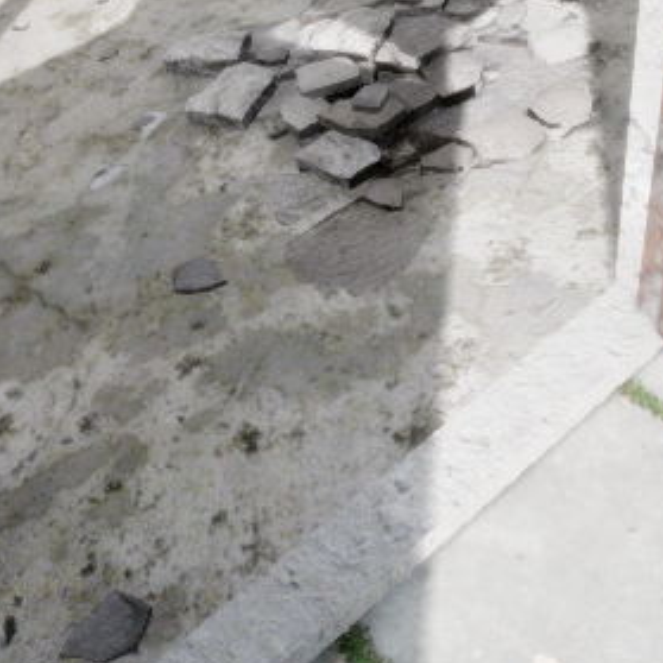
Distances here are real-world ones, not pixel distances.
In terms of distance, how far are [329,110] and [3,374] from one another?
4.71 feet

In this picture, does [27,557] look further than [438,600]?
Yes

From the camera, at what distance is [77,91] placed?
361 cm

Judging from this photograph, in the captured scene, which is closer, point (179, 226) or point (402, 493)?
point (402, 493)

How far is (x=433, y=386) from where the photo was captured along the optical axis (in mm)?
2062

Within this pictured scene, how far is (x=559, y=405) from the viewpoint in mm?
1931

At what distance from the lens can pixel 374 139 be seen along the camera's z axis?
286 centimetres

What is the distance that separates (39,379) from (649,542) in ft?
5.94

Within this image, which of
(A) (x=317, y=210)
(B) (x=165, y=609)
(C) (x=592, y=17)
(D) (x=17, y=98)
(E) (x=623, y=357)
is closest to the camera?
(B) (x=165, y=609)

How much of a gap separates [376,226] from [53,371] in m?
1.11

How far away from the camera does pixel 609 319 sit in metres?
2.07

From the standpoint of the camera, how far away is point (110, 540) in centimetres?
197

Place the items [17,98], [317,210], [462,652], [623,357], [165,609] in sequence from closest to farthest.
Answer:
[462,652]
[165,609]
[623,357]
[317,210]
[17,98]

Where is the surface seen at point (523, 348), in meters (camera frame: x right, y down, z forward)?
(0.54, 0.05, 2.08)

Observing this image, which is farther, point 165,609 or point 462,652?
point 165,609

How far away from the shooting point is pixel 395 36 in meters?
3.08

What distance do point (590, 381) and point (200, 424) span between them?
1.07 meters

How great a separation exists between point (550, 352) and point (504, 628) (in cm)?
74

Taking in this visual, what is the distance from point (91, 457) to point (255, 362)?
1.70 ft

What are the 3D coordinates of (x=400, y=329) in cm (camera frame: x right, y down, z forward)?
(21, -1, 222)

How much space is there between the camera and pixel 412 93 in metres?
2.87

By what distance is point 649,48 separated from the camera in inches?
62.4

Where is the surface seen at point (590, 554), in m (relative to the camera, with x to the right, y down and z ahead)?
(0.62, 0.53, 1.76)
